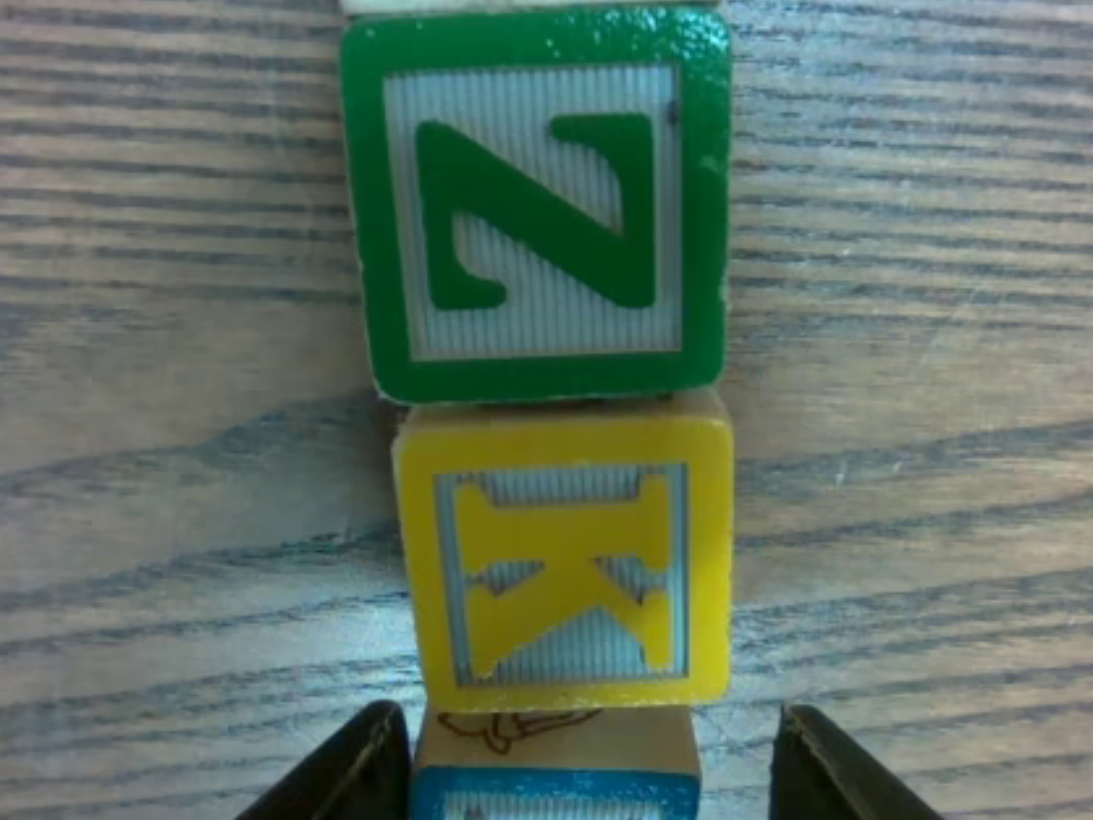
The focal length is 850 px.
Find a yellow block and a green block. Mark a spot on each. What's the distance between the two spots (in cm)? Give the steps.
Yellow block: pixel (562, 499), depth ≈ 7.6 cm
Green block: pixel (533, 119), depth ≈ 6.6 cm
Difference in the image plane ≈ 3.0 cm
Depth difference = 7.6 - 6.6 = 1.0 cm
Straight-line distance = √(difference in the image plane² + depth difference²) = √(3.0² + 1.0²) = 3.2 cm
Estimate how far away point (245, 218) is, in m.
0.097
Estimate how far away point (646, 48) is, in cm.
6.4
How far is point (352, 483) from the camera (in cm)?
10.7
